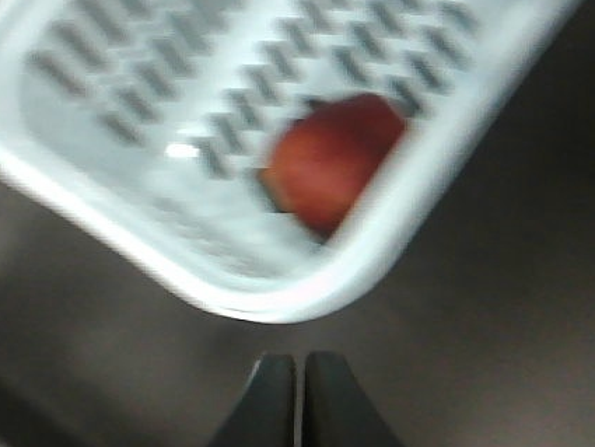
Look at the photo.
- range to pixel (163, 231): 26.9cm
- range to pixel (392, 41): 42.5cm
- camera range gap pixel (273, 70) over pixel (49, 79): 11.0cm
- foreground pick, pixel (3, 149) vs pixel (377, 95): Pixel (3, 149)
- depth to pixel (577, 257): 37.6cm
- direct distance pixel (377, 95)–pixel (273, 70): 10.3cm
